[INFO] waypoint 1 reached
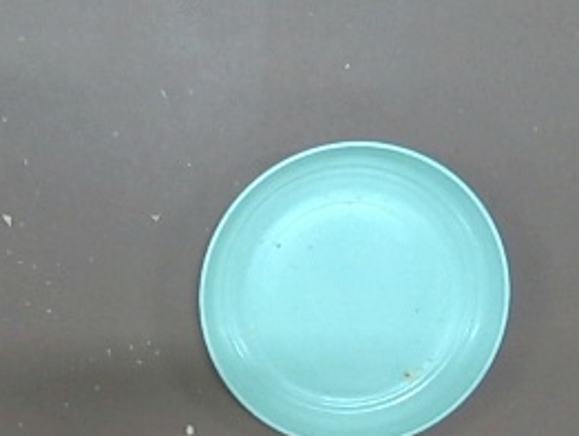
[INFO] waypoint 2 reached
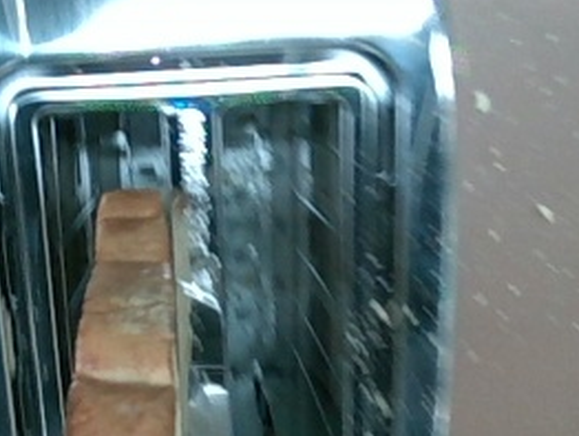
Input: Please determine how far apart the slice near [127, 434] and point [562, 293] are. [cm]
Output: The distance is about 36.1 cm.
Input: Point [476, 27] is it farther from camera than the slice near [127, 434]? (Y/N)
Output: Y
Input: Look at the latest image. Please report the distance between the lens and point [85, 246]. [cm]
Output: Roughly 25.0 cm.
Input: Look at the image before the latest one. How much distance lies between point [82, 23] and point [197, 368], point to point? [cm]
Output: Looks like 23.6 cm.
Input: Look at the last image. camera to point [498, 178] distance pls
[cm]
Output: Its depth is about 44.4 cm.
